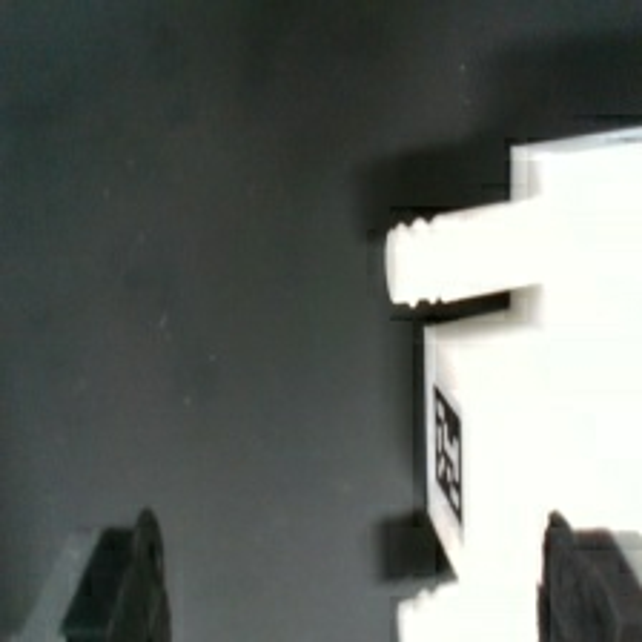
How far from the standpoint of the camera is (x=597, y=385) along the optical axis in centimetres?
12.9

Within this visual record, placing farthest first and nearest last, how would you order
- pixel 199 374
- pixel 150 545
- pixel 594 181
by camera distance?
pixel 199 374
pixel 594 181
pixel 150 545

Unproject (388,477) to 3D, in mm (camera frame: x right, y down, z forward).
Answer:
(22, 31, 156)

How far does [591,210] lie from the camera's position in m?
0.12

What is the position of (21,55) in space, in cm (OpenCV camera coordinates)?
(-8.3, -4.0, 12.3)

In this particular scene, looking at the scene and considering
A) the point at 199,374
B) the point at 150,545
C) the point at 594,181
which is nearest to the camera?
the point at 150,545

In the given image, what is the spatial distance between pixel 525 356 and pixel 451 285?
0.075 ft

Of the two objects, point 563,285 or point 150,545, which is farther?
point 563,285

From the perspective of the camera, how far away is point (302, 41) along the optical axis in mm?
133

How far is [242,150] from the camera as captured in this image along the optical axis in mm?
135

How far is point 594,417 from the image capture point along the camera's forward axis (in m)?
0.13

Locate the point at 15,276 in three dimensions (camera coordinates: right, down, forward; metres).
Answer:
(-0.089, -0.006, 0.131)

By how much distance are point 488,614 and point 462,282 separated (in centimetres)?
6.2

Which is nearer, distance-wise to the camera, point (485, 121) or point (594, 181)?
point (594, 181)

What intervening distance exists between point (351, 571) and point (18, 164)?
0.409ft

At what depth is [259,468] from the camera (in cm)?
14.9

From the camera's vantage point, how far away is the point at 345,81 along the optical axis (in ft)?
0.45

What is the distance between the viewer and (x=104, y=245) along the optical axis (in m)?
0.13

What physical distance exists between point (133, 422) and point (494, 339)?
0.366 ft

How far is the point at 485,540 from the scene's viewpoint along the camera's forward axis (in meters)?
0.13

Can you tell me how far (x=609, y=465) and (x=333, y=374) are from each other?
0.08m

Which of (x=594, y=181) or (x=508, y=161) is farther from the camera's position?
(x=508, y=161)

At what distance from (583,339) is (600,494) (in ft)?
0.09
